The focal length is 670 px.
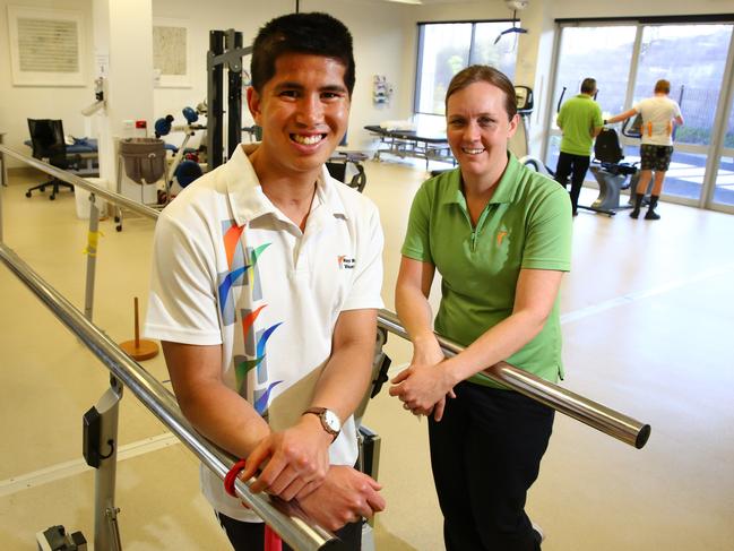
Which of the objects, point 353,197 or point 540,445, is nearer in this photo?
point 353,197

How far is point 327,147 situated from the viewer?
1.14 metres

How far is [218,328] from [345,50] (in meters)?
0.51

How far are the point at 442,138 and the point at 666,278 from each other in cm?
635

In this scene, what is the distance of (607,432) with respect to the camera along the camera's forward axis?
1.21 metres

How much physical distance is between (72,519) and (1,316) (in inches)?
89.8

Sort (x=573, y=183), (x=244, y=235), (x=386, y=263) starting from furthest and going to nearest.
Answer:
(x=573, y=183) > (x=386, y=263) > (x=244, y=235)

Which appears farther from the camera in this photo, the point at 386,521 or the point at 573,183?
the point at 573,183

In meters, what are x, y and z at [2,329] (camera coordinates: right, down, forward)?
(-2.16, 0.32, 3.97)

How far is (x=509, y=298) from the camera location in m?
1.60

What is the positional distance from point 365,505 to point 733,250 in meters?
7.08

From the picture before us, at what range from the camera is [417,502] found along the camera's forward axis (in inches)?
101

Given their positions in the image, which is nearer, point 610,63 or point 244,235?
point 244,235

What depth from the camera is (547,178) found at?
5.30ft

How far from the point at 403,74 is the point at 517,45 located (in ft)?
9.41

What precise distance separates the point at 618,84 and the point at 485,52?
2.89m

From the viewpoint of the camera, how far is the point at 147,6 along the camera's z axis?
21.3ft

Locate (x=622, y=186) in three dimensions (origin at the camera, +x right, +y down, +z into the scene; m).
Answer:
(3.36, -1.18, 8.83)

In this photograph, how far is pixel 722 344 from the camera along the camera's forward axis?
436 centimetres

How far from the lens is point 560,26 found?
1084cm

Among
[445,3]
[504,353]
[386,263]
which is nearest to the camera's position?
[504,353]

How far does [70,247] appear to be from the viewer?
5.74 metres

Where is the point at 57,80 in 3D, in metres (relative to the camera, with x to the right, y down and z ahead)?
(-4.26, -2.68, 9.23)
